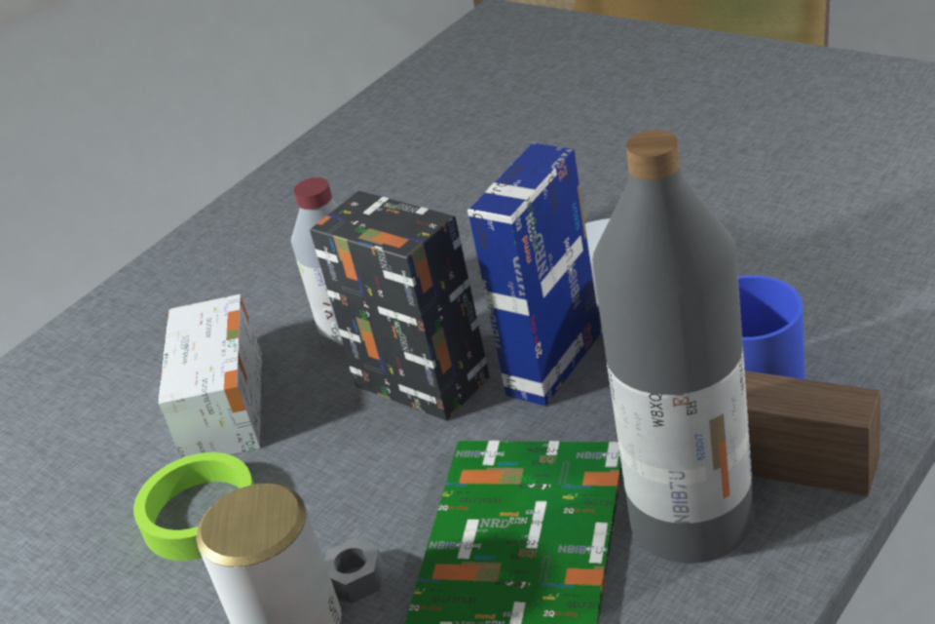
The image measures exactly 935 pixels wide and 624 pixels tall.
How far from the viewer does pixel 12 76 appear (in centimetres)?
371.0

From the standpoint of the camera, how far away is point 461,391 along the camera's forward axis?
3.600 feet

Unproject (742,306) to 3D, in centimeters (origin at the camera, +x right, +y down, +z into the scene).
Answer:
(21.5, -0.4, 104.5)

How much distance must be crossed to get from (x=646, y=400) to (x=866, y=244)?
0.429 metres

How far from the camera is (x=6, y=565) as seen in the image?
3.434 feet

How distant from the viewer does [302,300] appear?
4.156 ft

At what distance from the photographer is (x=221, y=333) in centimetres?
112.6

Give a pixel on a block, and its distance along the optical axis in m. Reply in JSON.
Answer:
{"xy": [813, 432], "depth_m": 0.932}

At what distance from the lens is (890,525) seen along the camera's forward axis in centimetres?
94.8

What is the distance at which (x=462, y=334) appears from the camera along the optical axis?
1.078 meters

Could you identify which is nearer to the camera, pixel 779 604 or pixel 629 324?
pixel 629 324

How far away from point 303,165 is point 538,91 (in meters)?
0.279

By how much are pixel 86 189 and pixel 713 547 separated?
2.468m

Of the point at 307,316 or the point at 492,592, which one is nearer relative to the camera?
the point at 492,592

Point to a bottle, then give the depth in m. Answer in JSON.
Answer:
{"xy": [675, 360], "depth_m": 0.820}

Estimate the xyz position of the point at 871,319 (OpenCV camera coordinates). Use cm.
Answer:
(33.2, 0.6, 110.1)

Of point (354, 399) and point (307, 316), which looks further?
point (307, 316)

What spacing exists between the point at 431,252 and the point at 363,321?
3.93 inches

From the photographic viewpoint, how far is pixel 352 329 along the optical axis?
1098 mm
